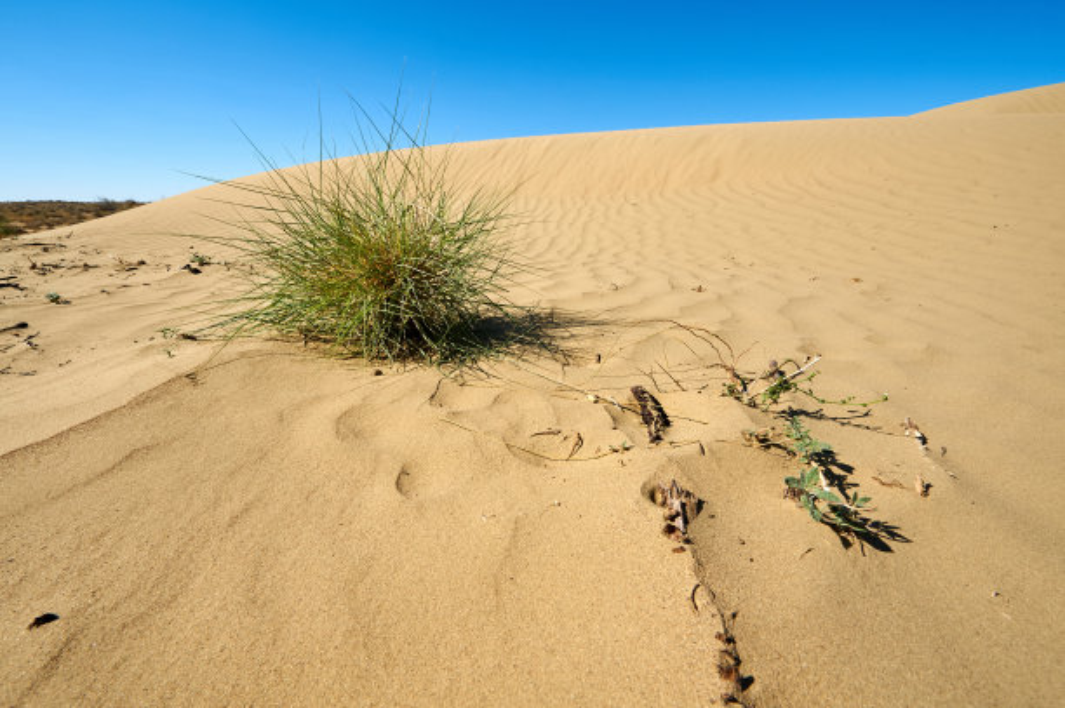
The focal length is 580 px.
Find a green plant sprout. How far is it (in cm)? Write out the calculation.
Location: (818, 482)
Edges: (789, 416), (848, 531)
Size in pixels = √((848 - 789)² + (531 - 416)²) = 129 px
Actual size ≈ 19.2 cm
Distance = focal length · actual size / size in pixels = 580 · 19.2 / 129 = 86.3 cm
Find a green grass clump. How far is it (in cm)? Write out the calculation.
Location: (375, 253)
Edges: (221, 239), (517, 270)
Size in pixels = √((517 - 221)² + (270 - 239)²) = 298 px
Actual size ≈ 73.0 cm
Distance = focal length · actual size / size in pixels = 580 · 73.0 / 298 = 142.1 cm
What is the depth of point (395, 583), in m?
0.76
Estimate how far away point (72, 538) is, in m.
0.79
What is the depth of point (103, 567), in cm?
75.7
